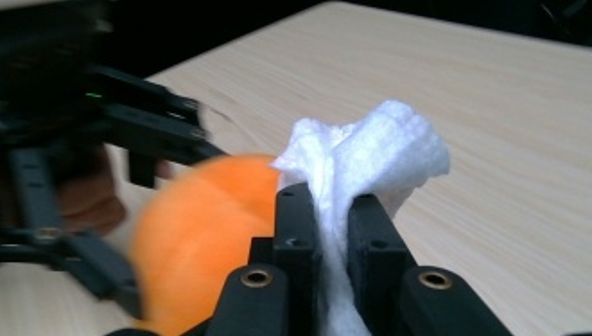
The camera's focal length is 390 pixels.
From where this photo was taken, how far away is pixel (x=420, y=317)? Tell me briefly. Answer: I'd estimate 2.4 inches.
How far off is the orange toy at pixel (x=198, y=232) from the crumpled white tissue at pixel (x=370, y=151)? Tell me briefly. Answer: It's about 2.1 inches.
The crumpled white tissue at pixel (x=370, y=151) — depth? Tell me briefly. Answer: Somewhere near 3.9 inches.
What distance separates pixel (x=524, y=97) from pixel (x=108, y=124)? Tell me briefly. Answer: Just about 14.3 inches.
